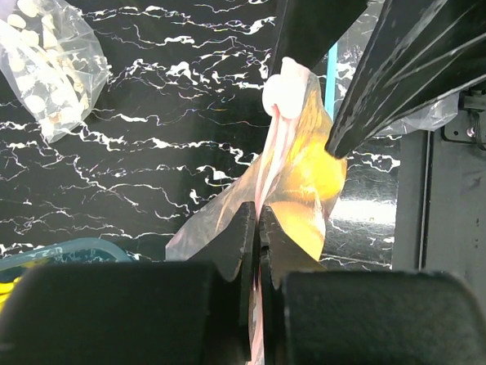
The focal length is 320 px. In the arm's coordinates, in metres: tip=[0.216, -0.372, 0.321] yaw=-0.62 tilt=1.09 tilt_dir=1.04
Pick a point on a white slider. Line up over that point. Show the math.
White slider: pixel (283, 90)
Where the gripper would land: (292, 232)
Offset right in the picture: about 0.015 m (measured in the arm's xy plane; from this camera angle, the point appears left of the landing spot)
Offset up in the picture: about 0.041 m
Picture right, in the arm's axes = (cos(yaw), sin(yaw)) = (cos(-0.62), sin(-0.62)) = (0.814, -0.581)
Picture up, in the arm's axes = (-sin(yaw), cos(yaw)) = (0.581, 0.814)
Move = offset right * picture right + offset up * picture up = 0.015 * (0.814, -0.581) + 0.041 * (0.581, 0.814) = (0.036, 0.025) m
Target = tip + move = (0.216, -0.372) + (0.036, 0.025) = (0.252, -0.347) m
Distance to move = sqrt(0.036^2 + 0.025^2) = 0.044 m
Lined up already (within 0.02 m)? 0.044 >= 0.02, so no
